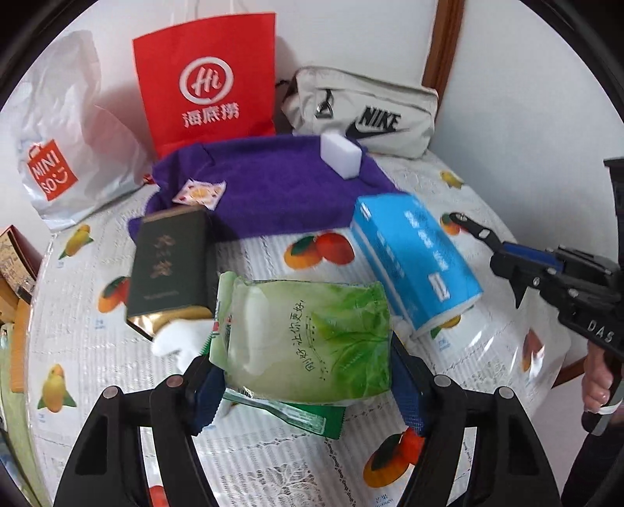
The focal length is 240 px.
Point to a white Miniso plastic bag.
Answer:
[66, 129]

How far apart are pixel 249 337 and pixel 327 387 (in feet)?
0.122

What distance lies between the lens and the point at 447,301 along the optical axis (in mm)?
189

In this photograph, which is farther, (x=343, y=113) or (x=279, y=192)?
(x=343, y=113)

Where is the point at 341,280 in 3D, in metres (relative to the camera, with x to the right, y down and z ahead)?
(0.036, 0.011, 0.263)

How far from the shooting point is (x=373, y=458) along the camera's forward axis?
15.6 cm

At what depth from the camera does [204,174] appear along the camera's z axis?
1.138ft

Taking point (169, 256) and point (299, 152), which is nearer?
point (169, 256)

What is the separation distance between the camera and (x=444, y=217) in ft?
1.138

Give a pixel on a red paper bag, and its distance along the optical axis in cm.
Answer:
[207,82], 26.5 cm

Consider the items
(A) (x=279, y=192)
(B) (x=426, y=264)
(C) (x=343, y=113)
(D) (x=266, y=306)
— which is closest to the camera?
(D) (x=266, y=306)

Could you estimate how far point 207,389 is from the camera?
0.073 metres

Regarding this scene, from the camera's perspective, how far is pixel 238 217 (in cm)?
25.7

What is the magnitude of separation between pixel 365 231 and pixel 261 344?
20.8 cm

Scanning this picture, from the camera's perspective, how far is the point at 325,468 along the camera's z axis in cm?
15.0

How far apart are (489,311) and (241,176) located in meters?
0.415

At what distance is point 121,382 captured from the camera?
0.167 m

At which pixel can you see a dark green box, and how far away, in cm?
(170, 261), 18.1 cm

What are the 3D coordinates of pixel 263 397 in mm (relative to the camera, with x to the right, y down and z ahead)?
(-17, 50, 84)

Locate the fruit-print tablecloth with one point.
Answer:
(78, 312)

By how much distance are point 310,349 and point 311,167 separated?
353mm
